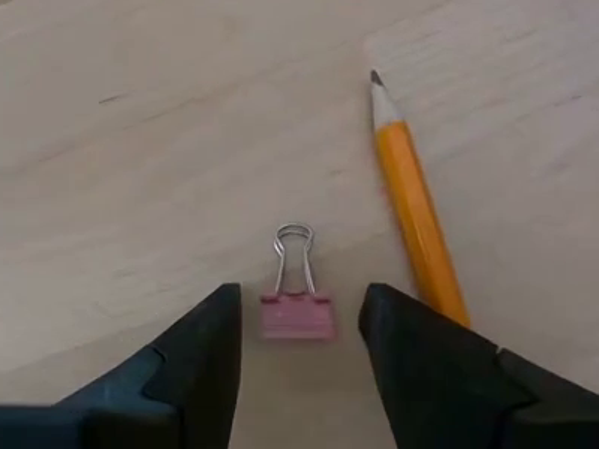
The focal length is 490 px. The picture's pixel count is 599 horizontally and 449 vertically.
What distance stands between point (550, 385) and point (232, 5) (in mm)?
103

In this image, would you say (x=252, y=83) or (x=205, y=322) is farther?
(x=252, y=83)

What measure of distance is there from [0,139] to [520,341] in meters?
0.129

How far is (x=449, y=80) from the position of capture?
11.6 cm

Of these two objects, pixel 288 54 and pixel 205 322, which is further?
pixel 288 54

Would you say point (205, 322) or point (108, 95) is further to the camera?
point (108, 95)

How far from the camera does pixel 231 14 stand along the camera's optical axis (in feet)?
0.386

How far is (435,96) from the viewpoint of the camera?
116 millimetres

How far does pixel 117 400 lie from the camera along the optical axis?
0.182 ft

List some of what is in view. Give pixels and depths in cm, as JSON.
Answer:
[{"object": "small pink binder clip", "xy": [297, 313], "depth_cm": 10.8}]

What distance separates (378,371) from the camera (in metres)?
0.097

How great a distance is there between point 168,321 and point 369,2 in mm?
89

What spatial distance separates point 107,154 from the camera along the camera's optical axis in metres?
0.112

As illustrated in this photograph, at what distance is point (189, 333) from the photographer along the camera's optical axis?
0.077 meters

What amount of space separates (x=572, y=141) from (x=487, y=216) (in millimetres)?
26

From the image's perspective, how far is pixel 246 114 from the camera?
114mm

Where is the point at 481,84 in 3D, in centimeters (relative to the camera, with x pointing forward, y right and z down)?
(11.6, 4.1, -3.2)

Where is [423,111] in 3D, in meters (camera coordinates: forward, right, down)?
(0.115, 0.028, -0.026)
